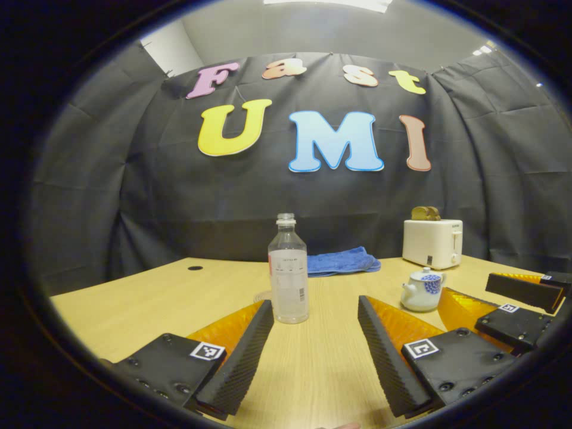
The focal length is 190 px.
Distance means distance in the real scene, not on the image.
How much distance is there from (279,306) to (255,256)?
0.487 metres

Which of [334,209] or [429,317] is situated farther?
[334,209]

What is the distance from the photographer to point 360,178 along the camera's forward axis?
29.15 inches

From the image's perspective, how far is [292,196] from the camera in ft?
2.503

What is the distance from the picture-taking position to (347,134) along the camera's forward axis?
749 millimetres

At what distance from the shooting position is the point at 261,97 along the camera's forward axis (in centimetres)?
80.0

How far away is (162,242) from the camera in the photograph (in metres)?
0.820

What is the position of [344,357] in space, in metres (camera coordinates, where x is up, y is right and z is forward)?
(-0.221, 0.071, 0.179)

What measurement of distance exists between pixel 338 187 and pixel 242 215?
41.9cm

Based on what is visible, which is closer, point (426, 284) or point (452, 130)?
point (426, 284)

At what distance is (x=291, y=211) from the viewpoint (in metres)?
0.762

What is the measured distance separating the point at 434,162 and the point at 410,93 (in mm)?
548

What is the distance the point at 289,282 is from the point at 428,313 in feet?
0.914

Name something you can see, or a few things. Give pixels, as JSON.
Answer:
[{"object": "clear plastic water bottle", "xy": [288, 271]}, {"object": "pale wall", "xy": [173, 54]}]

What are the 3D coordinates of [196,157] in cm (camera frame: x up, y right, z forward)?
(30.7, -43.9, 81.0)

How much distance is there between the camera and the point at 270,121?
31.01 inches

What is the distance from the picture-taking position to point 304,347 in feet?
0.714

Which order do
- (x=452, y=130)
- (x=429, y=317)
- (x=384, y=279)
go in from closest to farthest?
(x=429, y=317), (x=384, y=279), (x=452, y=130)
